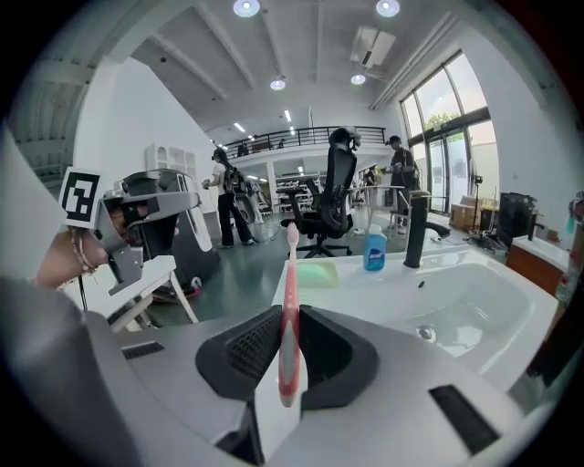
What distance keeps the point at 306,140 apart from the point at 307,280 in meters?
6.676

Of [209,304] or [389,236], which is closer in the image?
[209,304]

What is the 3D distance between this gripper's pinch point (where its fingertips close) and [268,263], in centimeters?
143.2

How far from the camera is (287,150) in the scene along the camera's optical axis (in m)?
5.245

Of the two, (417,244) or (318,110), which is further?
(318,110)

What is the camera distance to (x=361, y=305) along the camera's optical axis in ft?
0.727

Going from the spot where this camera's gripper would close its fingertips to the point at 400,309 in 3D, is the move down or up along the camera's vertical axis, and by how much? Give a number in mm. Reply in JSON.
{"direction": "down", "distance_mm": 74}

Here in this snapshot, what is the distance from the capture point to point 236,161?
5593mm

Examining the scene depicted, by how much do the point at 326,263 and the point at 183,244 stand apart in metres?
1.140

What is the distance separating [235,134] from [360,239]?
7135 mm

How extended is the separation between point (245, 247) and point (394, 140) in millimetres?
2929

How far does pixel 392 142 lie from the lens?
63.66 inches

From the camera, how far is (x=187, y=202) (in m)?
0.165

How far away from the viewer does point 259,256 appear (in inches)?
66.54

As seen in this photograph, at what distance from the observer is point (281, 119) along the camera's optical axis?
531.7 cm

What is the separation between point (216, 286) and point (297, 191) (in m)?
1.057

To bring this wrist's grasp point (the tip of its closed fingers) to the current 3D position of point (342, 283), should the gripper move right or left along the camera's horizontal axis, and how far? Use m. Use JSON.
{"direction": "right", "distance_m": 0.120}

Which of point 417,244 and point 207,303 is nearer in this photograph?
point 417,244

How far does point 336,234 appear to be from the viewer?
106.8cm

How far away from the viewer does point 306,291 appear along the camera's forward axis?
274mm

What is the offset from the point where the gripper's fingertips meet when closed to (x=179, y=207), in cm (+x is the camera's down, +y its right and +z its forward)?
(-9.5, -14.5, 4.8)

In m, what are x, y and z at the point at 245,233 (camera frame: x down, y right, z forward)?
(-0.067, -0.740, 2.138)

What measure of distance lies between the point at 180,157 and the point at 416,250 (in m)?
3.253

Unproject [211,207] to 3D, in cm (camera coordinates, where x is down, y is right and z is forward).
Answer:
(-68.6, -178.7, 278.7)

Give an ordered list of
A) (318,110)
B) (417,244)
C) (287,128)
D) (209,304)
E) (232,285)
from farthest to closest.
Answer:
(287,128) → (318,110) → (232,285) → (209,304) → (417,244)

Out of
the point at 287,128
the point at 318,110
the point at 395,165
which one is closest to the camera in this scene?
the point at 395,165

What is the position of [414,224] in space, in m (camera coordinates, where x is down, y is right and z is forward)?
(-0.032, 0.292, 0.261)
